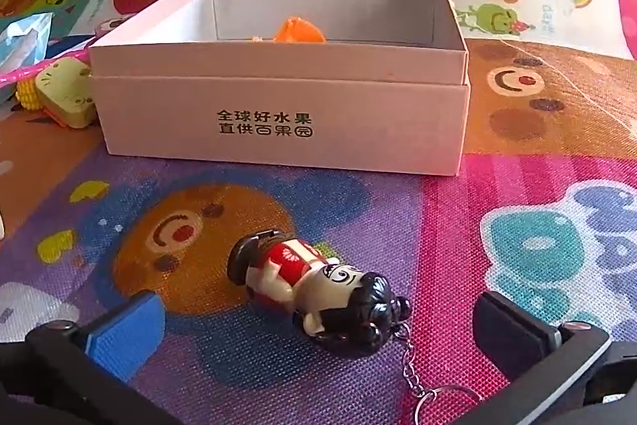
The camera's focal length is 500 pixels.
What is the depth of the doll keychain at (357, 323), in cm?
16.1
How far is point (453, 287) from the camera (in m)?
0.188
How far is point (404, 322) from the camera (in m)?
0.176
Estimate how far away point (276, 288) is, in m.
0.165
